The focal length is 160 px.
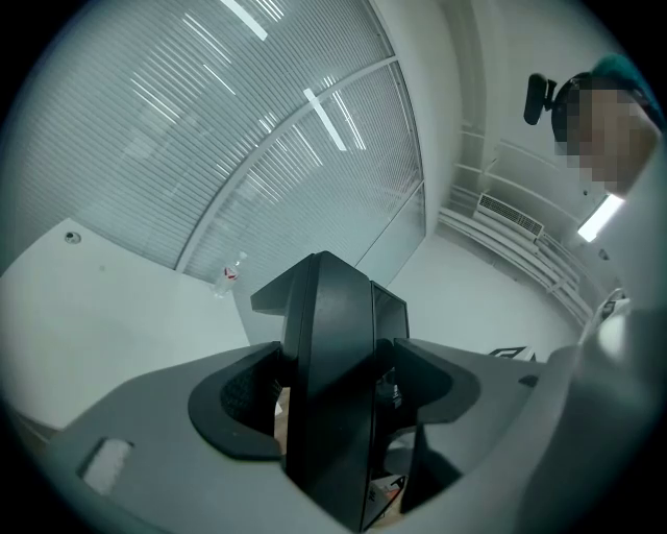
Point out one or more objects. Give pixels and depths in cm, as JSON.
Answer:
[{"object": "telephone", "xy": [328, 387], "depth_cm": 7.7}]

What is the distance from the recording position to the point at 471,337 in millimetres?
1586

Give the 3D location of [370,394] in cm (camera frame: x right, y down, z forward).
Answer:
(2.5, 9.0, 9.0)

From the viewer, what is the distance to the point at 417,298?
2.018 metres

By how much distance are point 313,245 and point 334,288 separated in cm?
87.6

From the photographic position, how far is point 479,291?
1769mm

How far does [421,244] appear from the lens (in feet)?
7.567

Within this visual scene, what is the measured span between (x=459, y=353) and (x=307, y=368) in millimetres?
84

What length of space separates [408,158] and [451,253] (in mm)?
1755

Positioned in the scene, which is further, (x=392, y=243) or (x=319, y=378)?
(x=392, y=243)

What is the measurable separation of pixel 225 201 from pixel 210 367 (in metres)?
0.677

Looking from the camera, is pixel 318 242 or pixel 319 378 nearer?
pixel 319 378

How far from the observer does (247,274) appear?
0.767 meters

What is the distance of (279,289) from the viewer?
0.125 meters

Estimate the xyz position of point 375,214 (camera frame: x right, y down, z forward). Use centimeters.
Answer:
(32.2, -40.7, 118.2)

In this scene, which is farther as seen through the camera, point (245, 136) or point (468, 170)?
point (468, 170)

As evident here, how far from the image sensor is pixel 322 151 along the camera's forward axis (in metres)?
0.664

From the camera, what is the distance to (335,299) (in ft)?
0.327
